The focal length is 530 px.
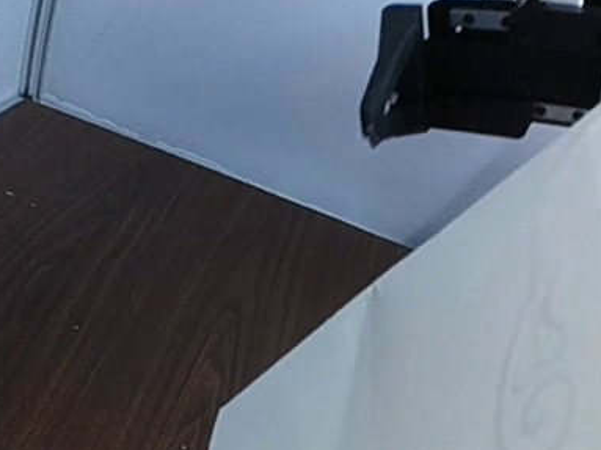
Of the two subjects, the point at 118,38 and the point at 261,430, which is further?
the point at 118,38

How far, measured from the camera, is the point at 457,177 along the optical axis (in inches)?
29.47

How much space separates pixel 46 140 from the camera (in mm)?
661

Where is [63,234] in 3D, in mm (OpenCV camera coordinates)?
(-256, 8, 533)

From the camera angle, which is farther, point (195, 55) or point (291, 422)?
point (195, 55)

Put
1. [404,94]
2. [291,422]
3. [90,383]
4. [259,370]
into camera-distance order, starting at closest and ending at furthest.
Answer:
[291,422]
[404,94]
[90,383]
[259,370]

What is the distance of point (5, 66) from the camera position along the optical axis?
693 mm

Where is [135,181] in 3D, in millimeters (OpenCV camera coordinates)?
(-213, -57, 660)

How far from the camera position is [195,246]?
597 mm

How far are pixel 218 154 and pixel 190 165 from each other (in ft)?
0.17

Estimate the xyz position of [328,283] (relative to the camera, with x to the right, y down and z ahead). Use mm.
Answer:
(34, 69, 628)

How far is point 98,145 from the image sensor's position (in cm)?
69.4

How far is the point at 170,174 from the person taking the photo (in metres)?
0.70

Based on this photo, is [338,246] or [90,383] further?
[338,246]

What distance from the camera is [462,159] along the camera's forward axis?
73.3 centimetres

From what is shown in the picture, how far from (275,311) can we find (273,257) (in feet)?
0.30

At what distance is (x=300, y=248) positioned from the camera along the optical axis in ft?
2.18

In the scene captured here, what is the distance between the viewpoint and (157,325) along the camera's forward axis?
1.585 ft

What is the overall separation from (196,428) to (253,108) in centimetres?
48.0

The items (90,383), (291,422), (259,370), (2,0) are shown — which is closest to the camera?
(291,422)

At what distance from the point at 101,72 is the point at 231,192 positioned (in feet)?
0.96

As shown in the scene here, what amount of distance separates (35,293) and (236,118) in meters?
0.41

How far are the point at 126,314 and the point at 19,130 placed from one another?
35.6 cm
